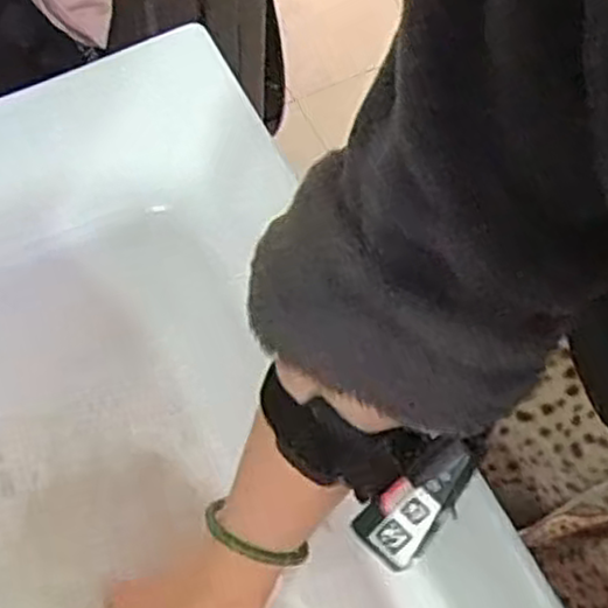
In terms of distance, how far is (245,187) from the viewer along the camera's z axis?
563 mm

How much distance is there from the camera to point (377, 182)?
0.317m

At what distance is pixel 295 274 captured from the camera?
1.157 feet

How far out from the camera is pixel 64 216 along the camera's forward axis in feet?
1.824

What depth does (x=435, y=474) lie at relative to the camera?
0.401 metres

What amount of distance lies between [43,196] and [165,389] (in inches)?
6.32

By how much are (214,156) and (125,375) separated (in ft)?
0.552

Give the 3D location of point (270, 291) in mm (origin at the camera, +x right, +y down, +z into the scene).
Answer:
(-15, -6, 360)

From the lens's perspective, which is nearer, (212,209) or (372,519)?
(372,519)

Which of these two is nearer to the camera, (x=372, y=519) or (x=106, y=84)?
(x=372, y=519)

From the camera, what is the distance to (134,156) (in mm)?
571

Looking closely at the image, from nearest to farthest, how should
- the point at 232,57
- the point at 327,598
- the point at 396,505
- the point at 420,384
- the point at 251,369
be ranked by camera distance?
the point at 420,384
the point at 396,505
the point at 327,598
the point at 251,369
the point at 232,57

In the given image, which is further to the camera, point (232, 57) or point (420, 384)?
point (232, 57)

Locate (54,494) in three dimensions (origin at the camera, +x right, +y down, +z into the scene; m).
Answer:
(-0.173, 0.131, 0.575)

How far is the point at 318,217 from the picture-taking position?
0.346m

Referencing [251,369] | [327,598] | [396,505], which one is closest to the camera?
[396,505]

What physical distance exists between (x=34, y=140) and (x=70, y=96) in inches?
1.80

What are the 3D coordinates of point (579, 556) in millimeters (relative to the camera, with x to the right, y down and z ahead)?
(194, 177, 647)

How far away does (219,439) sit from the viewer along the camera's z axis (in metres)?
0.581

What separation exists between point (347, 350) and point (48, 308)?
0.962 ft

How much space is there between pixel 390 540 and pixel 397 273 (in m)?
0.142

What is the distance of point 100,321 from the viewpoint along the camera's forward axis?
583 millimetres

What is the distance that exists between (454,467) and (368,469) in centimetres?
7.3
